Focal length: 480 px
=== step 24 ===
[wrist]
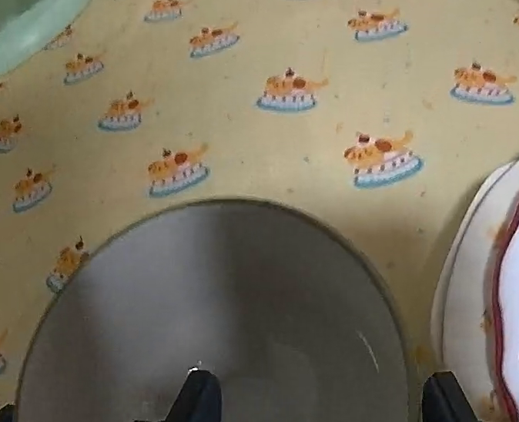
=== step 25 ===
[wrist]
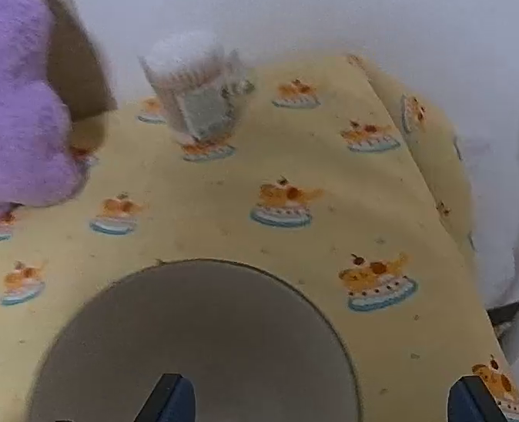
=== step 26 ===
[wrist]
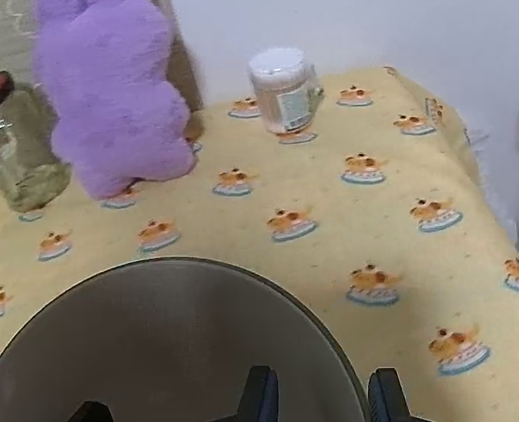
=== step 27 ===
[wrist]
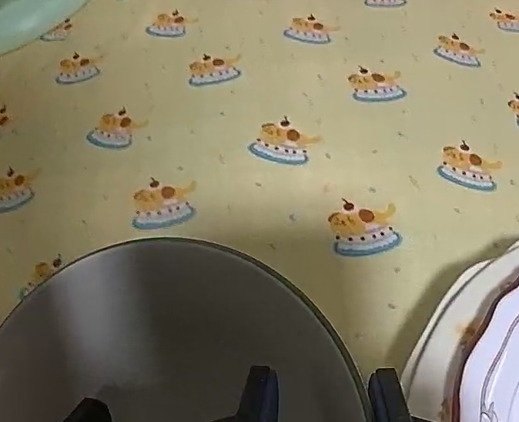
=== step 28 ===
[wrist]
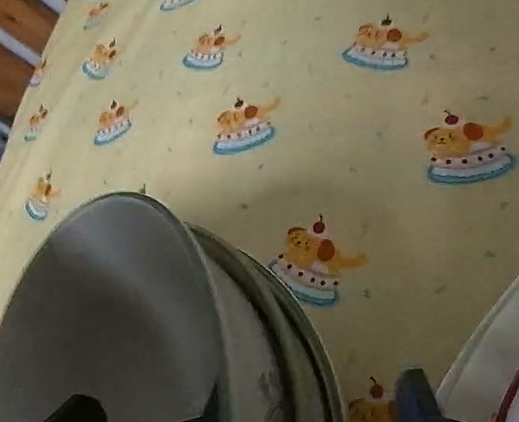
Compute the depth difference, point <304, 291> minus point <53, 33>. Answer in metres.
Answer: -0.251 m.
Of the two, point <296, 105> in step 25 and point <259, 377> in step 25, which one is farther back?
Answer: Point <296, 105> in step 25.
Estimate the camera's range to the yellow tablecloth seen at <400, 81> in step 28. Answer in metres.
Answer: 0.210 m.
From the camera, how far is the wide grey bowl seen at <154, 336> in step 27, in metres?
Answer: 0.147 m.
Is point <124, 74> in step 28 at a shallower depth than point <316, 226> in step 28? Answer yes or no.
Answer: No.
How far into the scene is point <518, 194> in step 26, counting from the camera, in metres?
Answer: 0.725 m.
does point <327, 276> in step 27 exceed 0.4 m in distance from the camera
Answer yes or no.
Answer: No.
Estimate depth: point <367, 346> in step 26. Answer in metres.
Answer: 0.296 m.
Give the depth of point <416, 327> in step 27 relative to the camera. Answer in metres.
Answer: 0.221 m.
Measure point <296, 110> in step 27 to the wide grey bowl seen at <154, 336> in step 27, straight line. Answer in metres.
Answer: 0.197 m.
